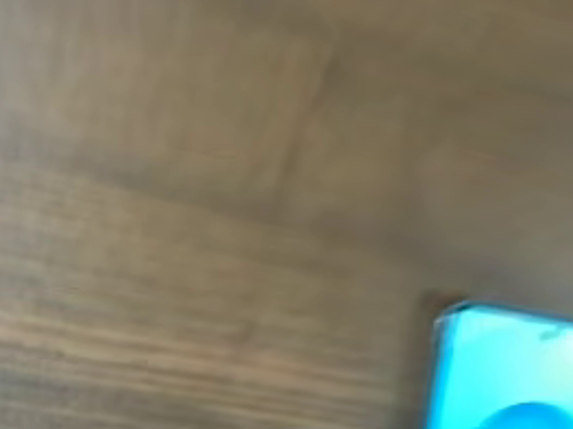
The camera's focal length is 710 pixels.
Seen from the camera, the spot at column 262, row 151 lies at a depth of 7.6 inches.
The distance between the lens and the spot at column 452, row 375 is 7.6 inches.
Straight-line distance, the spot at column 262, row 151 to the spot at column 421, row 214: 1.9 inches.
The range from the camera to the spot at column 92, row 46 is 7.3 inches.
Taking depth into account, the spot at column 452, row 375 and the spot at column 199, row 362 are 2.7 inches apart.
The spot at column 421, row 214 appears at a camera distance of 8.0 inches.
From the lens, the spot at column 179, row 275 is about 7.3 inches away.
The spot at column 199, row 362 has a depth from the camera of 7.3 inches.
